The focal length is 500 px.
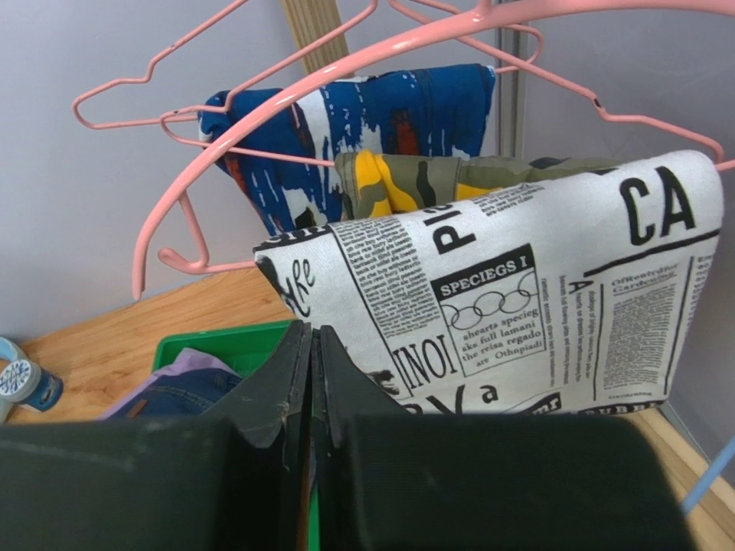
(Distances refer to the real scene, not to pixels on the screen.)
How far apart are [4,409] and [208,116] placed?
0.632 m

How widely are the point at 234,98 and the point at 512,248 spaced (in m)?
0.269

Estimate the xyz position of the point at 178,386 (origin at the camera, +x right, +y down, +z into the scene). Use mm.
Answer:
(-226, 133, 566)

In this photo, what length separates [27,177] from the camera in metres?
0.595

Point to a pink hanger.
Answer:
[294,92]

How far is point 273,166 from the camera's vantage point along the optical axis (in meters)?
0.444

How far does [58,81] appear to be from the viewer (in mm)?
523

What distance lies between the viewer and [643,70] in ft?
1.546

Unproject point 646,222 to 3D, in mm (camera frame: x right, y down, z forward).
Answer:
(149, -29, 281)

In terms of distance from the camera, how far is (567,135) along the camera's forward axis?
2.024 ft

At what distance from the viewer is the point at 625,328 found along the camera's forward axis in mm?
341

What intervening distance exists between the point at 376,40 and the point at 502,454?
25.15 inches

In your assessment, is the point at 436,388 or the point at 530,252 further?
the point at 436,388

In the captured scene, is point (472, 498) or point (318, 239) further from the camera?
point (318, 239)

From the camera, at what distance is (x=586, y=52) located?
538 millimetres

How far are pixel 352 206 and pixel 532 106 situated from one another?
404 mm

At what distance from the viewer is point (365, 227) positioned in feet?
0.899

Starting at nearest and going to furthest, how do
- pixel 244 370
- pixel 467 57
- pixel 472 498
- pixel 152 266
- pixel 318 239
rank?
pixel 472 498
pixel 318 239
pixel 467 57
pixel 244 370
pixel 152 266
